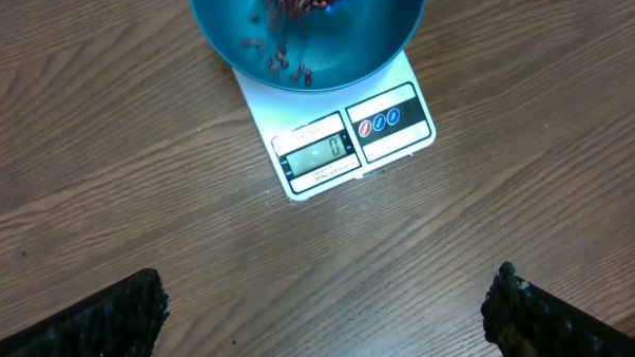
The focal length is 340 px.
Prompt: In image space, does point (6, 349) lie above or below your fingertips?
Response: Point (6, 349) appears below the fingertips in the 2D image.

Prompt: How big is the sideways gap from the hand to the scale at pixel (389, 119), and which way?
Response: With respect to the gripper tips, the lateral displacement of the scale at pixel (389, 119) is 5.3 centimeters right.

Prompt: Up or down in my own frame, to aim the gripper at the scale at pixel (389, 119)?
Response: In gripper coordinates, the vertical direction toward the scale at pixel (389, 119) is down.

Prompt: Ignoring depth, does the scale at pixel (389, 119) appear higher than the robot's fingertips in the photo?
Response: Yes.

